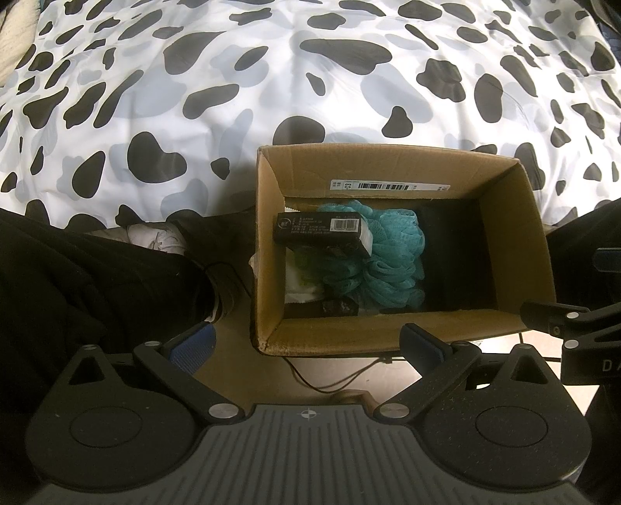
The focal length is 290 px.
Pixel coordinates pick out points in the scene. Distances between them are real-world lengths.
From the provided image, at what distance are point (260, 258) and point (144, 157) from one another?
7.55 inches

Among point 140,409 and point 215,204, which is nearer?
point 140,409

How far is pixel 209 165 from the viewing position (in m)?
0.282

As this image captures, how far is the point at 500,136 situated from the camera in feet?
0.867

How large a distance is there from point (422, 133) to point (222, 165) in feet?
0.705

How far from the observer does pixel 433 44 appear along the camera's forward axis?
286mm

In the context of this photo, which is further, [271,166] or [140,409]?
[271,166]

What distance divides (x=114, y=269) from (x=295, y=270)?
0.190 m

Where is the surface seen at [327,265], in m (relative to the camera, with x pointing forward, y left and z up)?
(0.281, -0.019, -0.006)

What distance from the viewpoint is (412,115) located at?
267mm

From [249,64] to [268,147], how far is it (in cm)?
13.1

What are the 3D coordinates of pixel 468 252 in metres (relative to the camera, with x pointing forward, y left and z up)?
(0.293, -0.183, 0.007)

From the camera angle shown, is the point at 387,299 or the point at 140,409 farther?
the point at 387,299

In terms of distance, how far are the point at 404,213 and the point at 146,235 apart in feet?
1.041

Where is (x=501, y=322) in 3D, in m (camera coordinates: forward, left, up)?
(0.223, -0.182, -0.059)

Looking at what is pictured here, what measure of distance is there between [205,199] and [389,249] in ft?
0.682

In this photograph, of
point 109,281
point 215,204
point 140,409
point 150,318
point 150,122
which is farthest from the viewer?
point 215,204

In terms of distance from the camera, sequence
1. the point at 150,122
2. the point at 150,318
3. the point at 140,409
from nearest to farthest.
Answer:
the point at 140,409 → the point at 150,318 → the point at 150,122

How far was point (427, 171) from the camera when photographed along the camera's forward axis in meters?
0.254

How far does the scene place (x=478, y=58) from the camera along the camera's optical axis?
27.8 centimetres

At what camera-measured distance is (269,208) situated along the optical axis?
9.53 inches

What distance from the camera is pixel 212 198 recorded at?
312 mm

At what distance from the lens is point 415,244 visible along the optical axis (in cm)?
26.4
